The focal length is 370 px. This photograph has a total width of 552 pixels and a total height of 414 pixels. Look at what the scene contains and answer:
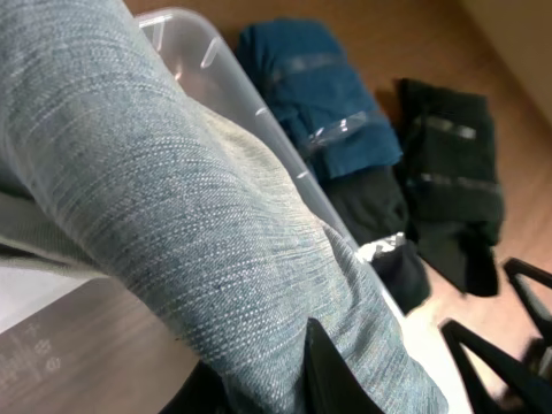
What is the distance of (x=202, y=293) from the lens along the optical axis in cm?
7.4

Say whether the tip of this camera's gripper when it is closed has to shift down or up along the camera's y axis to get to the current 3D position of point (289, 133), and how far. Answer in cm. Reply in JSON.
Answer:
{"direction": "up", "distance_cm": 10.6}

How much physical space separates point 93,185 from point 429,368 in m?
0.422

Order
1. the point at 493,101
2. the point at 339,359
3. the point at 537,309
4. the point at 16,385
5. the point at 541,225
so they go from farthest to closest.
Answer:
the point at 493,101 → the point at 541,225 → the point at 537,309 → the point at 16,385 → the point at 339,359

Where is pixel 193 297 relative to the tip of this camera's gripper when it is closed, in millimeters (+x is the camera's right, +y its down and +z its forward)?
(-15, -16, -21)

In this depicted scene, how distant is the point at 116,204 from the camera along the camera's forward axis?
78 millimetres

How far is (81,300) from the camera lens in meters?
0.292

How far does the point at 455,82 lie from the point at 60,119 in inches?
24.69

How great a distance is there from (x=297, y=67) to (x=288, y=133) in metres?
0.064

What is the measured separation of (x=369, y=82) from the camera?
1.658 feet

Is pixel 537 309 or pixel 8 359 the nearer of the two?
pixel 8 359

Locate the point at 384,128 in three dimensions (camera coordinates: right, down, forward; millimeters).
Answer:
(119, -86, 409)

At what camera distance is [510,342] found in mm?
460

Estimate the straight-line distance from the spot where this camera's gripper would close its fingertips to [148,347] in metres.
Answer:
0.244

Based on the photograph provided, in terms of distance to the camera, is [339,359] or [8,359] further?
[8,359]

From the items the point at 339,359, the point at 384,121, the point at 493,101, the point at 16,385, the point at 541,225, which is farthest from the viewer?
the point at 493,101

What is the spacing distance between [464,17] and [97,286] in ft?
2.347

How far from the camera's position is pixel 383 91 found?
0.510 meters

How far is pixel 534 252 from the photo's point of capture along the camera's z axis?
532mm

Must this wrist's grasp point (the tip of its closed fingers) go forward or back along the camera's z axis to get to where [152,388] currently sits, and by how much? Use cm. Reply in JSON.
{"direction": "forward", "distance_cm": 19.9}

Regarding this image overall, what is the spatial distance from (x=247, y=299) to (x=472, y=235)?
1.482 ft

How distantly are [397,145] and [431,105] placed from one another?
4.04 inches

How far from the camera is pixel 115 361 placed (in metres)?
0.289

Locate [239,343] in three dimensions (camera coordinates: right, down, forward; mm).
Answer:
(-7, 26, 72)

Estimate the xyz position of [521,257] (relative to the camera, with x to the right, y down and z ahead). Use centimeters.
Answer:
(34.3, 7.0, 51.7)

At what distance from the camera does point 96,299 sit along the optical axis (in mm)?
296

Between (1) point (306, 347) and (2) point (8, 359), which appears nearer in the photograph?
(1) point (306, 347)
